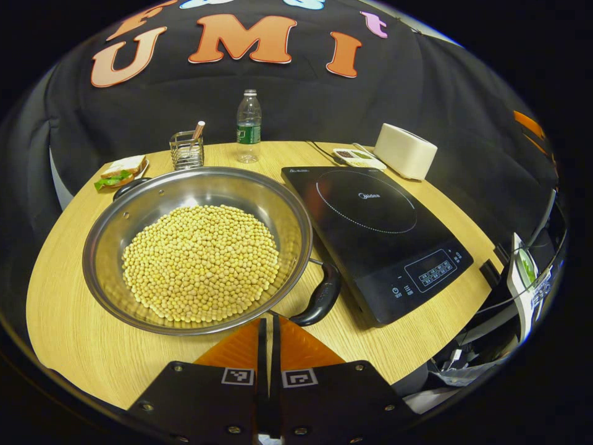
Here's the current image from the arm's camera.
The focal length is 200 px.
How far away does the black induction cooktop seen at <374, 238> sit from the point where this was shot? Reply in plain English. It's 0.265 meters away.
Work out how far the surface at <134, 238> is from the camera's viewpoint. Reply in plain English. I'd say 0.208 meters.
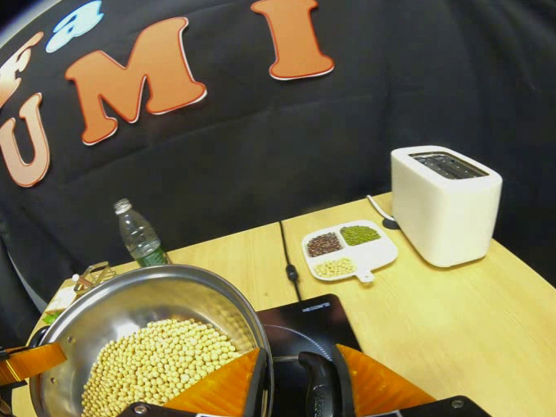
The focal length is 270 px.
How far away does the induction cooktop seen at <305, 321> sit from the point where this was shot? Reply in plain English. It's 0.288 meters away.
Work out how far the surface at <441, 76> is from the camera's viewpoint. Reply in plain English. I'd say 0.591 meters.
